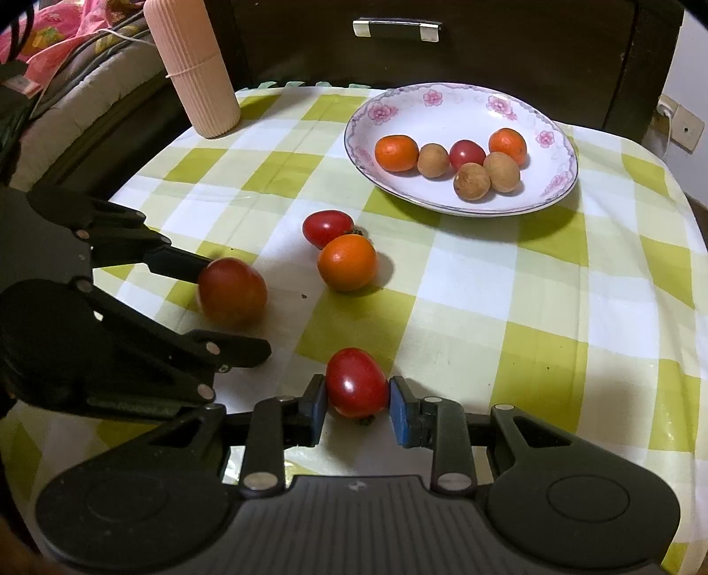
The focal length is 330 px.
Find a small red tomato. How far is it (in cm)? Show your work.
Location: (356, 382)
Edge pixels: (357, 348), (357, 419)
Apparent span = 419 - 348 = 71 px
Actual span: about 3.1 cm
Distance = focal length * actual span / apparent span = 330 * 3.1 / 71 = 14.4 cm
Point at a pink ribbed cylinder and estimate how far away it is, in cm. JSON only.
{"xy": [195, 66], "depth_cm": 22.5}
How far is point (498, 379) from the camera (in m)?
0.16
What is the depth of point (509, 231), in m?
0.21
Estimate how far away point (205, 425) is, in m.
0.08
